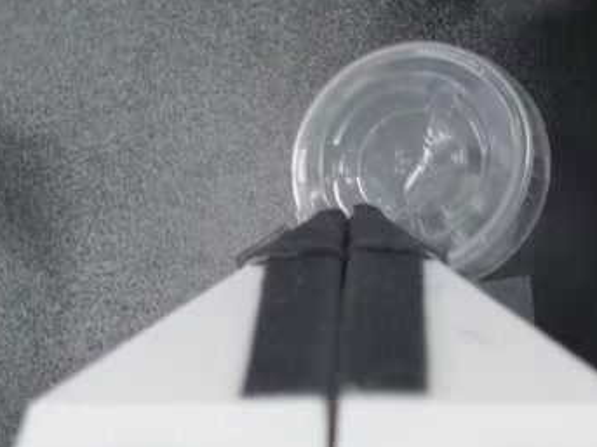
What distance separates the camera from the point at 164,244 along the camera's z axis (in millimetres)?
251

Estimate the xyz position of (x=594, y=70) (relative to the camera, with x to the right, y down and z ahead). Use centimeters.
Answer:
(6.0, -3.1, 22.3)

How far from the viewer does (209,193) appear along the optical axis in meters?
0.25

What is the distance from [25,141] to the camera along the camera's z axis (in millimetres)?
273

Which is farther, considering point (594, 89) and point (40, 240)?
point (40, 240)

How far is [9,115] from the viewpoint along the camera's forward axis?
277 millimetres

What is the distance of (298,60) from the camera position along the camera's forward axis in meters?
0.25

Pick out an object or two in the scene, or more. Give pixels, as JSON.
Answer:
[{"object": "cup", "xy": [427, 146]}]

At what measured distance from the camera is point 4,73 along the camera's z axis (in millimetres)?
281

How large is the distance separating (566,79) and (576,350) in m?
0.06

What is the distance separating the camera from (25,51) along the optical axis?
28.1cm

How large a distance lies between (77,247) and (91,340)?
0.02 metres

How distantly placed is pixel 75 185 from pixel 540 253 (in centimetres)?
11.2

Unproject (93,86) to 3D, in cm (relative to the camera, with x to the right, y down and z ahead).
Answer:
(-4.9, -3.3, 27.0)

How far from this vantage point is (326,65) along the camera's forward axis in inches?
9.70

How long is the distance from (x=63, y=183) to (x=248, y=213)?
1.96 inches
